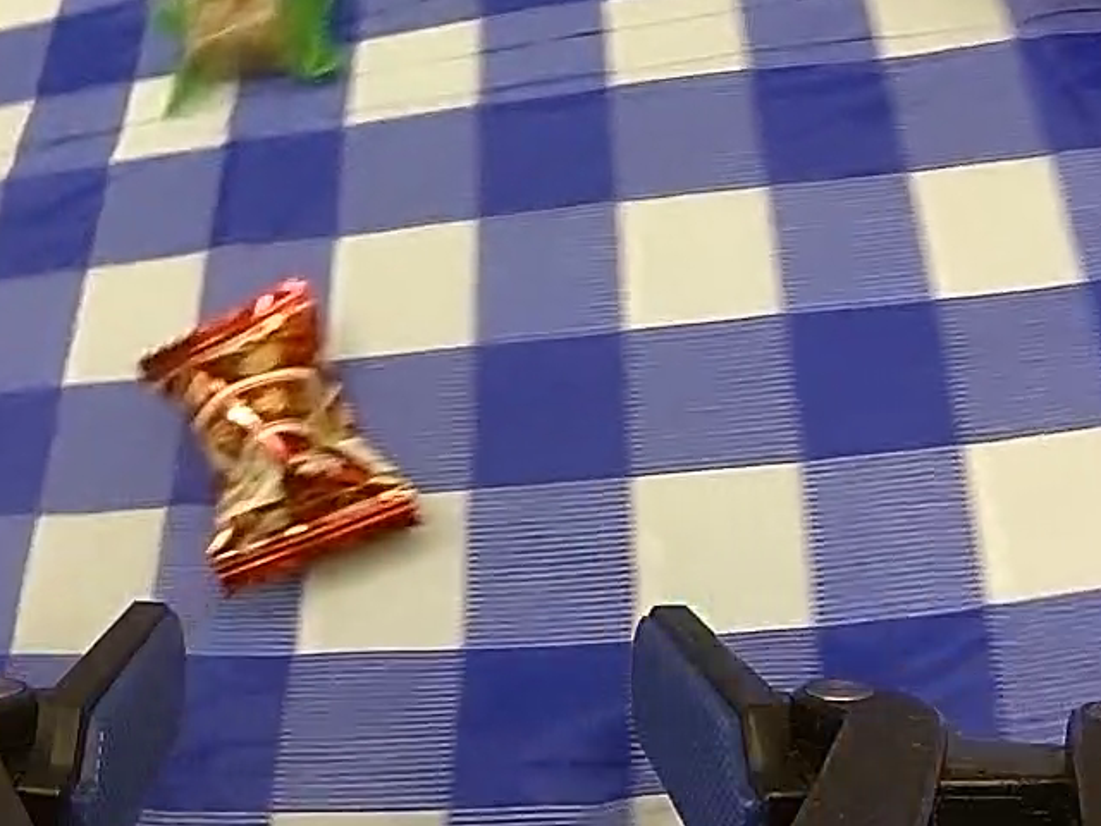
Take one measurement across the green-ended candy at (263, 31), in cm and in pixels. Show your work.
Physical size ≈ 4.0 cm
Endpoints: (171, 51), (343, 14)
Size in the image = √((343 − 171)² + (51 − 14)²) = 176 px
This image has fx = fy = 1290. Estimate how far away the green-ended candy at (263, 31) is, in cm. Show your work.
Distance = focal length × physical size / size in the image = 1290 × 4.0 / 176 = 29.3 cm
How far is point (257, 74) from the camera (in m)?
0.284
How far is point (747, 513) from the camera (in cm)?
20.1
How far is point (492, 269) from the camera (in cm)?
23.9
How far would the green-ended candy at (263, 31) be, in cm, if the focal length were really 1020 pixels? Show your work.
Distance = focal length × physical size / size in the image = 1020 × 4.0 / 176 = 23.2 cm
